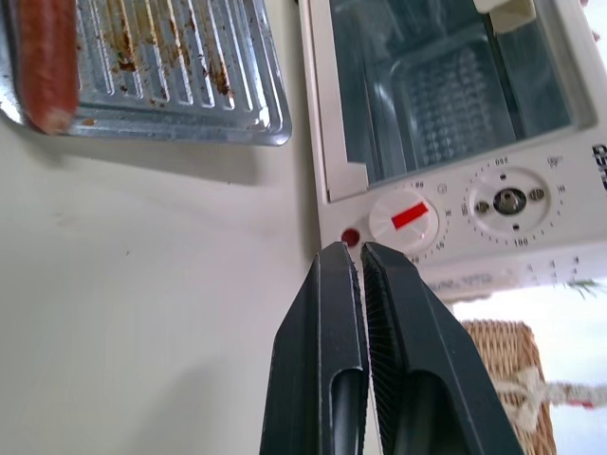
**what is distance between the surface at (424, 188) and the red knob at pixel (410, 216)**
1.9 cm

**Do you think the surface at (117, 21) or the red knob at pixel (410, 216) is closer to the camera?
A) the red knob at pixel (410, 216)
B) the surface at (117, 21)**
B

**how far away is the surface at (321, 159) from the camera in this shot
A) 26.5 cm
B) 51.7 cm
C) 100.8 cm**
A

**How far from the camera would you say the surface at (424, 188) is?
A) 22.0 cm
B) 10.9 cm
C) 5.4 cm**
A

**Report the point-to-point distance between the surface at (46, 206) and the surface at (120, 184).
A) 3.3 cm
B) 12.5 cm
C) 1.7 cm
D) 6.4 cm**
A

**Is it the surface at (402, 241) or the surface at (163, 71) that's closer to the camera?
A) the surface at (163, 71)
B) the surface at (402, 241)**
A

